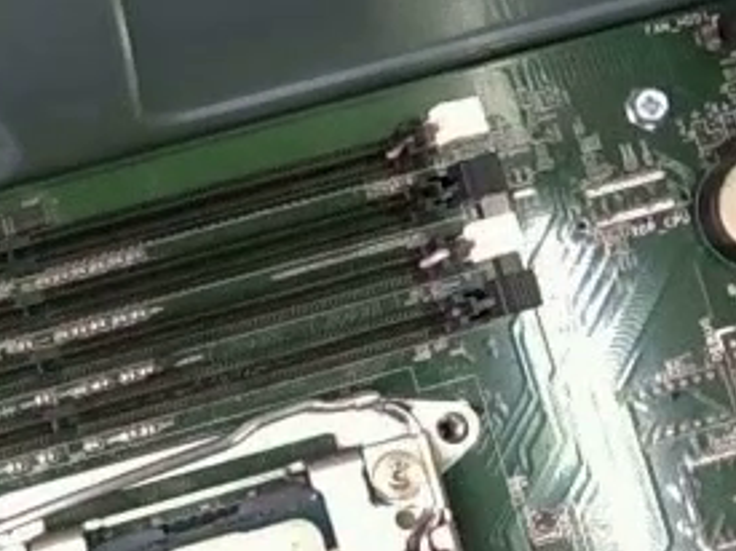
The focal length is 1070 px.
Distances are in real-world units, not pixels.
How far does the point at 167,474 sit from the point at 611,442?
7.9 centimetres

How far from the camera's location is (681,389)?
199 mm

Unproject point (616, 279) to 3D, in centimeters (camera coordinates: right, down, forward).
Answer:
(4.4, 0.1, 20.0)

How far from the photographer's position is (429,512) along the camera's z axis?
0.600ft

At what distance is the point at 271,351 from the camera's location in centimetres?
18.6

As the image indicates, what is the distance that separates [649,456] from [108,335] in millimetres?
98

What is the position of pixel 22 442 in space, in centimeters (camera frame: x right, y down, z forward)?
(-6.0, 2.9, 17.8)

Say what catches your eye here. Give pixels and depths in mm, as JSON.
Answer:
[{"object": "green motherboard", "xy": [713, 429], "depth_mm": 199}]

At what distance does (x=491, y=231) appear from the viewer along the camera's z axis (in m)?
0.179

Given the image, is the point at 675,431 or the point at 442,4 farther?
the point at 675,431

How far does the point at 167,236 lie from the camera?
187 millimetres

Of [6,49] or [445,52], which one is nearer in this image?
[6,49]

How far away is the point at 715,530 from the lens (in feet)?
0.644

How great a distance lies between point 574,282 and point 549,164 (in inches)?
0.87

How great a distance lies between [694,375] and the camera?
0.200 metres

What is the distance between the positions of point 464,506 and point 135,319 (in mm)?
67

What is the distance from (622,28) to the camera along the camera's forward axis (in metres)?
0.208
